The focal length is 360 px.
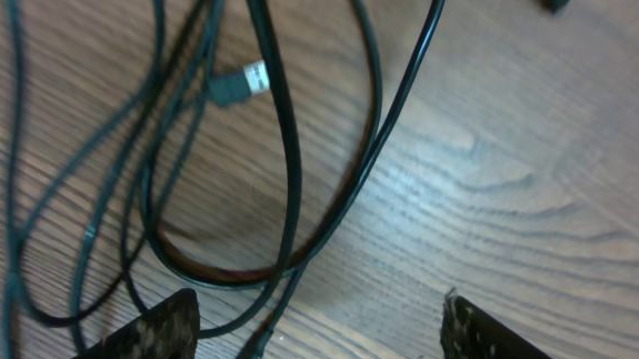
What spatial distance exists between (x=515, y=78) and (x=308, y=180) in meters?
0.12

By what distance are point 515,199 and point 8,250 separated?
0.871 ft

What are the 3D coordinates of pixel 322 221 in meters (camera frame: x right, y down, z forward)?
(0.002, 0.022, 0.190)

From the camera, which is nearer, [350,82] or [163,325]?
[163,325]

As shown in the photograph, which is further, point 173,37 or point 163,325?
point 173,37

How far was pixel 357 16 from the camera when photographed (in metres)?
0.18

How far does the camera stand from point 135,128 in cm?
18.2

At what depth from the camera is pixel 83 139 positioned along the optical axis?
181 millimetres

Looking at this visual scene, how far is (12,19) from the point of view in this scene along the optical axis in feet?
0.58

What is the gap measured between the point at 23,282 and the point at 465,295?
0.23 metres

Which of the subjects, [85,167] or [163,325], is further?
[85,167]

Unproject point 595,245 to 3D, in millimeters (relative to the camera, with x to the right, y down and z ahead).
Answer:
(155, 37, 197)

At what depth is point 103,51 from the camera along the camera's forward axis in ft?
0.59

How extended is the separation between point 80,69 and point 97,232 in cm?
8.2

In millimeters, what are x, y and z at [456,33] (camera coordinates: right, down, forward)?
(71, -76, 186)

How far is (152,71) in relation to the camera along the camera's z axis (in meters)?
0.18

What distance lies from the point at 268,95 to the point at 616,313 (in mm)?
231

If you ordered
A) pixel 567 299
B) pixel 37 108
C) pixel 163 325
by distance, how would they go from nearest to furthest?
1. pixel 163 325
2. pixel 37 108
3. pixel 567 299

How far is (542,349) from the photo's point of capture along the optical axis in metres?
0.20

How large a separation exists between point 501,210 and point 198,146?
0.16 metres

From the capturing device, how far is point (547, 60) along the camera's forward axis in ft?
0.62

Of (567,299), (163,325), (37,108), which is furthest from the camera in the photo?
(567,299)

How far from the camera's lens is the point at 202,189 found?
186 mm
